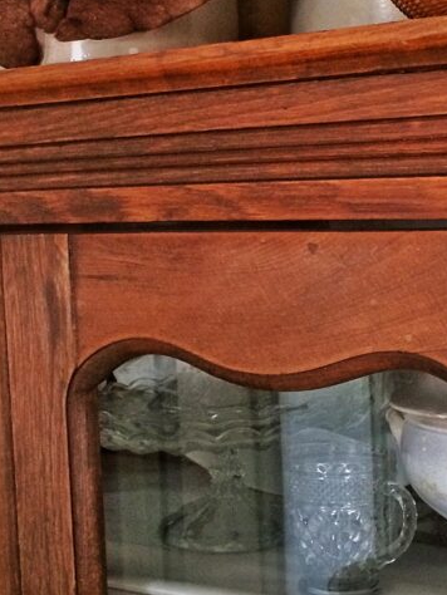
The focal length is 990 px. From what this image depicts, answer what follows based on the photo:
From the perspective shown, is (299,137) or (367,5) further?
(367,5)

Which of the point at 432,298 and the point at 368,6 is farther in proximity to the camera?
the point at 368,6

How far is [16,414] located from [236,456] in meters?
0.14

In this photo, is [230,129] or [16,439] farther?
[16,439]

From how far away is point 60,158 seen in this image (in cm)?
60

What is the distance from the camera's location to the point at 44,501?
623mm

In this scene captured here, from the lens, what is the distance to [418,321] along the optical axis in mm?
478

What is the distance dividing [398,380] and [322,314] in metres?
0.05

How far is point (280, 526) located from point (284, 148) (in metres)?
0.24

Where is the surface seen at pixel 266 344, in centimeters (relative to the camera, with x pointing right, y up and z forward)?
(2, -3, 53)

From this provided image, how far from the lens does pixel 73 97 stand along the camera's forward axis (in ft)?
1.91

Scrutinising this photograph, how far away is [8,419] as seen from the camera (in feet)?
2.08

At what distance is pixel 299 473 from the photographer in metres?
0.59

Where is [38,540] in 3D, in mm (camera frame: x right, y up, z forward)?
(-116, -153, 628)

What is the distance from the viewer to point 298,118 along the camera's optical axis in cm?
50

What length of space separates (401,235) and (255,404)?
0.14 meters

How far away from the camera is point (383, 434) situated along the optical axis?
0.54m

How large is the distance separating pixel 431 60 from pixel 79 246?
243 mm

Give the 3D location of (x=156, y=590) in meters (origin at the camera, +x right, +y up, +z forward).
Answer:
(-0.04, -0.19, 0.63)

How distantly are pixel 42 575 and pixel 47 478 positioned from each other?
0.21 feet

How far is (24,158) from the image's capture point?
61cm
